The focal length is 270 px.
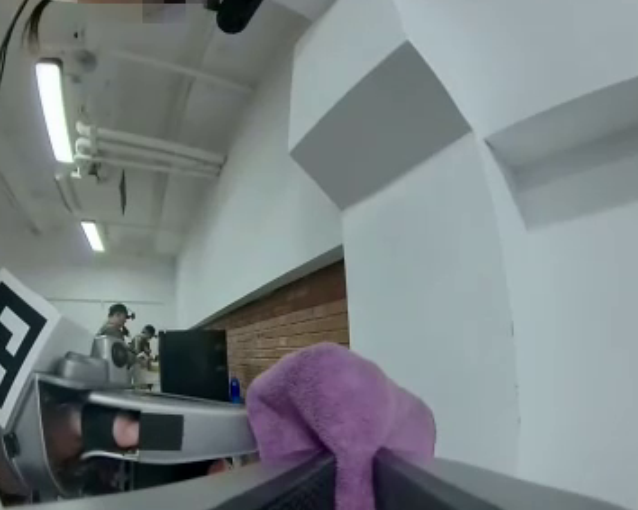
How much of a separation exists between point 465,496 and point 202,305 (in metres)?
2.903

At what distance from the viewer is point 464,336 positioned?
404 millimetres

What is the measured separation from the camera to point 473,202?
43.8cm

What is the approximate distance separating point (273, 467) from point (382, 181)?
2.092ft

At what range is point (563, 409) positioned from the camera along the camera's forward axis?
351 mm

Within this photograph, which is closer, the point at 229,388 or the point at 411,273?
the point at 411,273

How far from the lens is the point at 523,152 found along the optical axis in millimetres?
474

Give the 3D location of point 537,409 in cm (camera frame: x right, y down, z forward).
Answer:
(38.3, 25.6, 33.3)

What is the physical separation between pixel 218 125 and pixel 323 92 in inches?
86.33

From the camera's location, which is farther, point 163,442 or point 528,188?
point 528,188

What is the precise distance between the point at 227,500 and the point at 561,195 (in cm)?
68.0

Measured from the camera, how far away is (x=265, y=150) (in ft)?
5.216

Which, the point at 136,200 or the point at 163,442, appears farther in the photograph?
the point at 136,200

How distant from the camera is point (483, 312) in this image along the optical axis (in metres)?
0.384

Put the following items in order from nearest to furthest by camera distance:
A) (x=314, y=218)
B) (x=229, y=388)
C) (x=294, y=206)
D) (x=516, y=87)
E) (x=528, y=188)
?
1. (x=516, y=87)
2. (x=528, y=188)
3. (x=314, y=218)
4. (x=294, y=206)
5. (x=229, y=388)

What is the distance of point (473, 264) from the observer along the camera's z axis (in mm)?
418

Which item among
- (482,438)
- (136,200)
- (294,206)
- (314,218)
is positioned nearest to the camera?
(482,438)

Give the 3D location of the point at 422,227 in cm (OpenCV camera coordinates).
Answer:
(20.4, -5.9, 52.5)

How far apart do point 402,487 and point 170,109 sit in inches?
122.58

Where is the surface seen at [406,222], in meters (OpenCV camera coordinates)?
(0.183, -0.073, 0.565)

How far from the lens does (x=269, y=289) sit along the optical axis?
4.723 ft

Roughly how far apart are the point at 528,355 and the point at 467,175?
0.334 m

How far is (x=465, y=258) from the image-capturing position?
432mm
